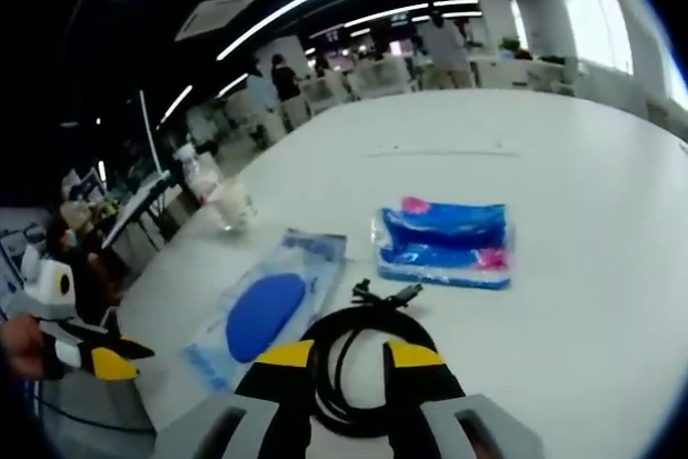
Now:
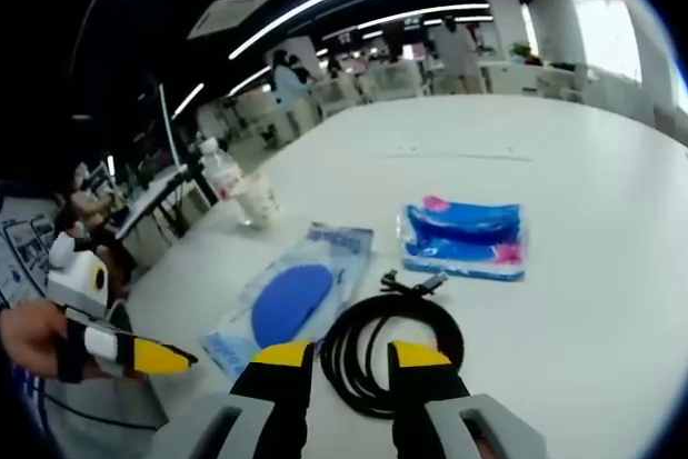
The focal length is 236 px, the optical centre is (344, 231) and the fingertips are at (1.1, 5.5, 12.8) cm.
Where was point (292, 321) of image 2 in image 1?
[264, 332]
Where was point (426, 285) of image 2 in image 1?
[399, 296]
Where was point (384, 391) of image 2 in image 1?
[354, 409]
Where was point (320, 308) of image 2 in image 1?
[292, 319]
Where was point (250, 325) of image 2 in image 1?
[225, 336]
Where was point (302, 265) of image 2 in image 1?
[276, 273]
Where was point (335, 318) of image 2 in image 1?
[305, 330]
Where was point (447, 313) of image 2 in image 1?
[421, 327]
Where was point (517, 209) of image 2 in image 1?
[502, 210]
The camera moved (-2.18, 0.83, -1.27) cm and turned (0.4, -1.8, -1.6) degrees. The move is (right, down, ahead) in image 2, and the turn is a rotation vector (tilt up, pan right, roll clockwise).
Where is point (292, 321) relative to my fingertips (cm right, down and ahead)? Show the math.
Match in image 1: (264, 332)
Lens distortion: too large to triangulate
Estimated depth: about 22.0 cm
Right of the camera: about -5.2 cm
Down from the camera: about 9.0 cm
Offset = (right, down, depth) - fingertips = (-5.2, 9.0, 22.0) - (1.1, 5.5, 12.8) = (-6.3, 3.5, 9.2) cm
If I closed now, would that point be between the fingertips? no
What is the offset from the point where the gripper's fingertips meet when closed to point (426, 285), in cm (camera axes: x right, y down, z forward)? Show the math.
Match in image 1: (399, 296)
Lens distortion: too large to triangulate
Estimated depth: about 18.8 cm
Right of the camera: about 6.9 cm
Down from the camera: about 4.5 cm
Offset = (right, down, depth) - fingertips = (6.9, 4.5, 18.8) - (1.1, 5.5, 12.8) = (5.8, -1.0, 6.0) cm
If I closed now, would that point be between the fingertips? no
